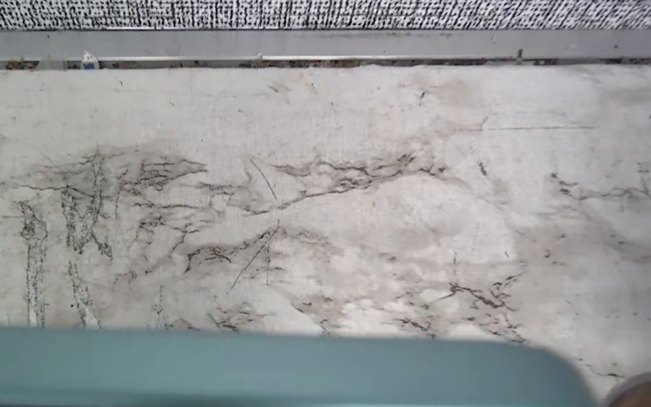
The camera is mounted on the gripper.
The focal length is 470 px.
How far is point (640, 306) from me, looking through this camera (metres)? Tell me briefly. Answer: Point (640, 306) lies at roughly 0.290 m from the camera.
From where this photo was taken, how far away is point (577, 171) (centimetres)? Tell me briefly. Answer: From the viewpoint of this photo, point (577, 171) is 31.3 cm away.
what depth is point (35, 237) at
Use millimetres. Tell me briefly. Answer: From where the picture was taken, point (35, 237) is about 225 mm away.
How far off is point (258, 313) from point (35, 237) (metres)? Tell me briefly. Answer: The distance of point (35, 237) from point (258, 313) is about 0.128 m.
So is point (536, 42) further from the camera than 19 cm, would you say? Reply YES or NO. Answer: YES.
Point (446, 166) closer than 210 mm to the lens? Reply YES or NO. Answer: NO.
